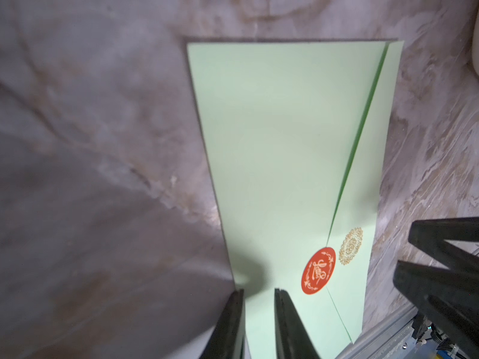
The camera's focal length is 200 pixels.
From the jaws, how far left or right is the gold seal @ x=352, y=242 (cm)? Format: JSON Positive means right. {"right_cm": 6.3}
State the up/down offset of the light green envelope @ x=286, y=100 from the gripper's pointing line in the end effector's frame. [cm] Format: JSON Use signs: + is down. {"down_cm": -8.0}
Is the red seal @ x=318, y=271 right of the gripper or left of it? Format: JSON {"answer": "right"}
